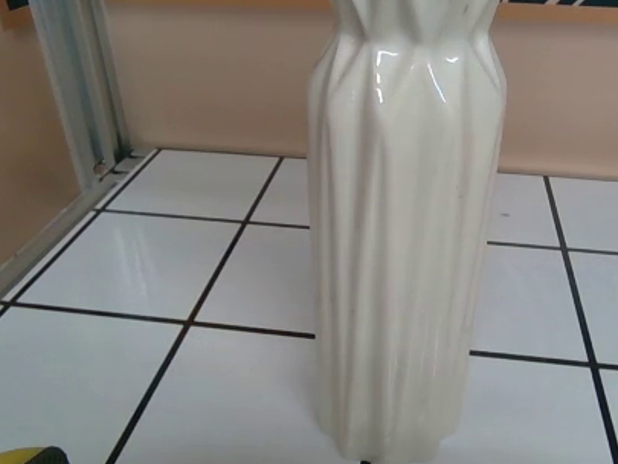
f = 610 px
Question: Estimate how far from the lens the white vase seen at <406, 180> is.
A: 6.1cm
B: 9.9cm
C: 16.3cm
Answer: C

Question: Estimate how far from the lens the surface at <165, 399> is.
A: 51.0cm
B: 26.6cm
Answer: B

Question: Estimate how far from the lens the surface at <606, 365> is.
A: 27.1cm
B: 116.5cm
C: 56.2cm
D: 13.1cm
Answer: A

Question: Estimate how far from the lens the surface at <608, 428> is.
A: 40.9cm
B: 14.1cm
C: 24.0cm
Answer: C

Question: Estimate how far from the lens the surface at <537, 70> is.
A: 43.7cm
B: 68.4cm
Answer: A

